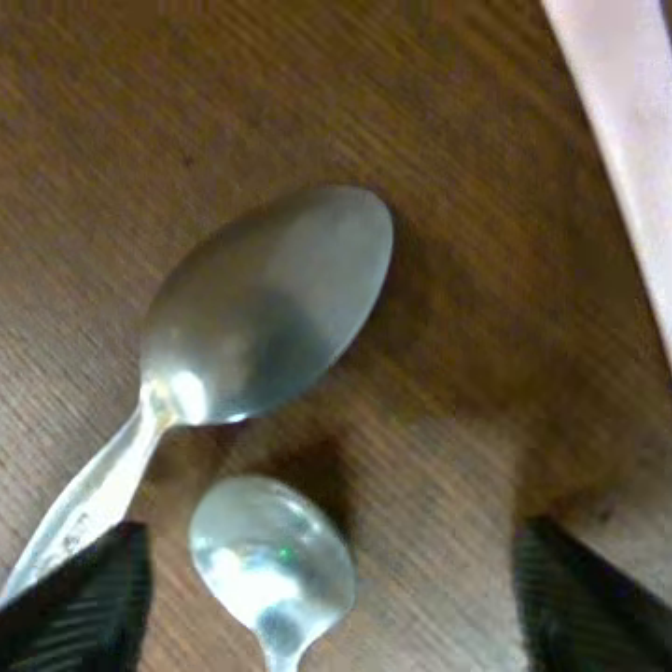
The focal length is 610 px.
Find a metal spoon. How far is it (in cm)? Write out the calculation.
Pixel: (271, 559)
Edges: (219, 486), (326, 632)
Size in pixels = sqrt((326 - 219)^2 + (632 - 486)^2) = 181 px
Actual size ≈ 3.0 cm
Depth = focal length * actual size / size in pixels = 610 * 3.0 / 181 = 10.1 cm
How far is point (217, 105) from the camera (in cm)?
9.8
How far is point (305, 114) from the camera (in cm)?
9.6
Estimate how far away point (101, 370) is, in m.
0.108
